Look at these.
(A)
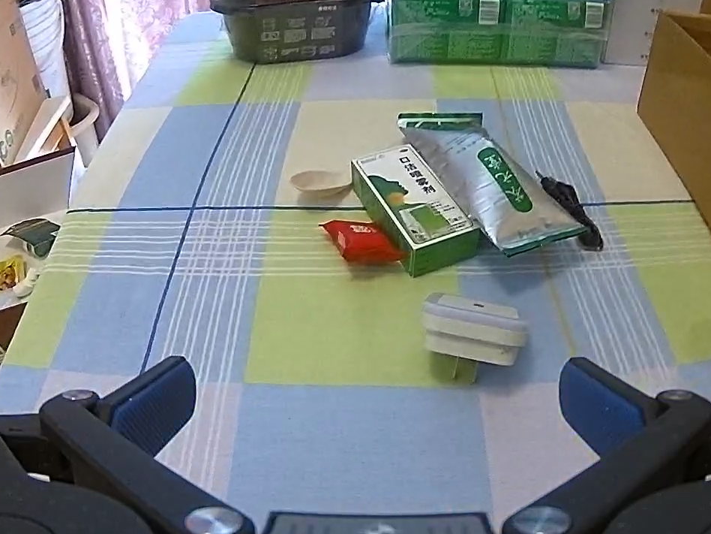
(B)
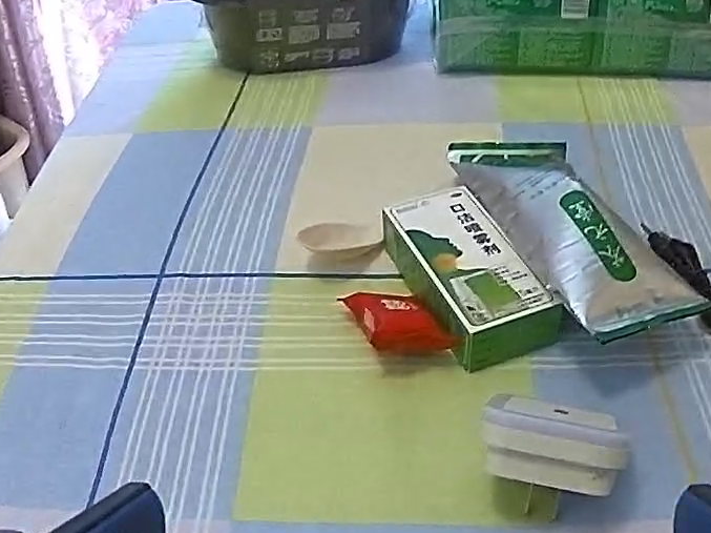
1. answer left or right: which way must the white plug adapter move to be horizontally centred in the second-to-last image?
left
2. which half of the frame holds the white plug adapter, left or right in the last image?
right
